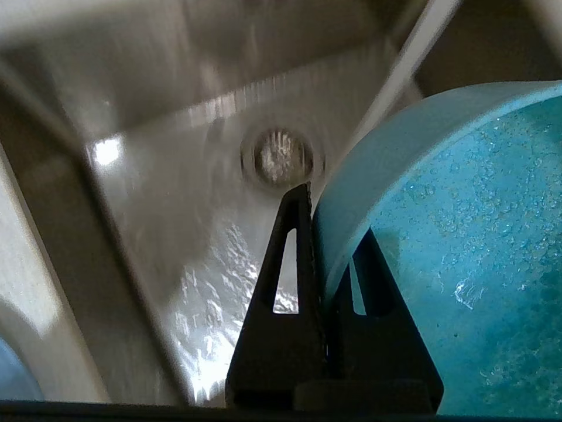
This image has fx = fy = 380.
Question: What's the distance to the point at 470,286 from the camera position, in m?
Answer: It's about 0.148 metres away.

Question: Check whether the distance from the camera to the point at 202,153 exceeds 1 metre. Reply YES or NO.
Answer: NO

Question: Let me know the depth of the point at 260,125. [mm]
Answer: 537 millimetres, roughly.

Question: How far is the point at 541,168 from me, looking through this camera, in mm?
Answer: Roughly 131 millimetres from the viewpoint.

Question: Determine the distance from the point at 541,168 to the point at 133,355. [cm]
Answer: That's roughly 32.0 centimetres.

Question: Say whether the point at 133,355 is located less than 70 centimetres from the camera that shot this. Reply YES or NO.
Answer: YES

